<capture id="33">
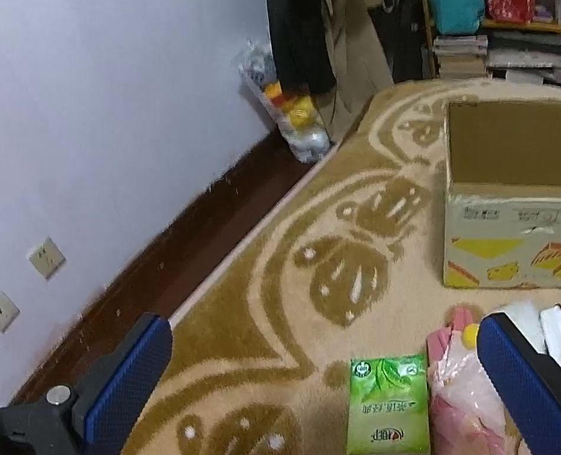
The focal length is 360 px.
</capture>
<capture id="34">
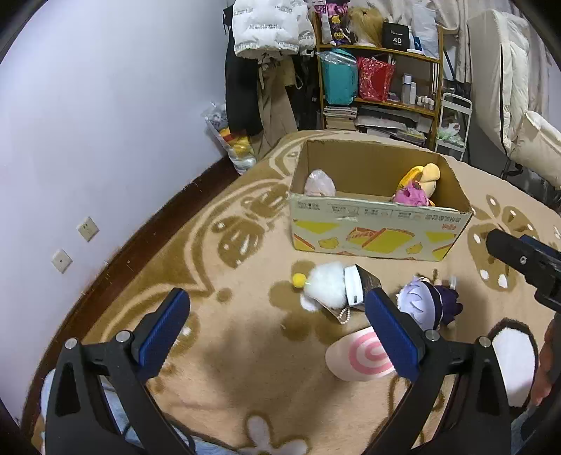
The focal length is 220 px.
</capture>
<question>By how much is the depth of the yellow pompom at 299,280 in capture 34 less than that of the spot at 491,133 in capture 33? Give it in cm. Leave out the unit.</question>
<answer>7.7</answer>
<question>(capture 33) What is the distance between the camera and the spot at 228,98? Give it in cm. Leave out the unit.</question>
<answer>122.1</answer>
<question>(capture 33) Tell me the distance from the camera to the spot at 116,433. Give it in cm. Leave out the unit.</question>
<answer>6.9</answer>
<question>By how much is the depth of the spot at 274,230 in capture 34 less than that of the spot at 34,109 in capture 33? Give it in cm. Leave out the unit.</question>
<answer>38.3</answer>
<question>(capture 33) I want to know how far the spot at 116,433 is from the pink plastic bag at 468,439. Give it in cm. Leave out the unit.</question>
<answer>20.6</answer>
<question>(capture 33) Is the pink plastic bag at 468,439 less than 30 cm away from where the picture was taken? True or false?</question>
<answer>true</answer>
